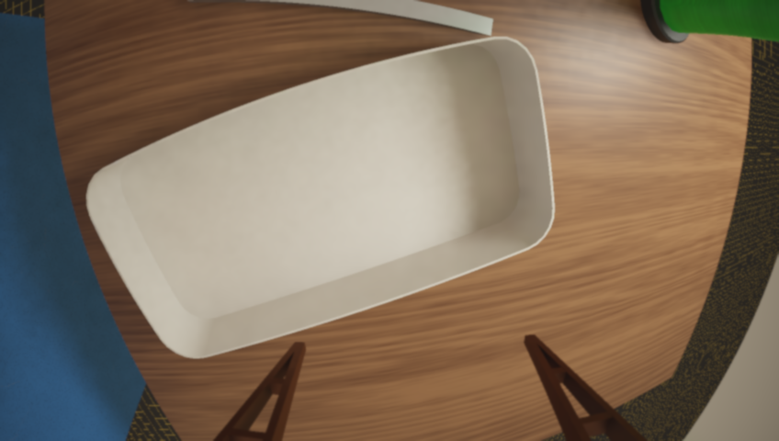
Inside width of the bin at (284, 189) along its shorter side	0.18 m
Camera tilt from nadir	24°
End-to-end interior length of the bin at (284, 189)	0.36 m
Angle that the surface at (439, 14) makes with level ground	0°
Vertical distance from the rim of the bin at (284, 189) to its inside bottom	0.06 m
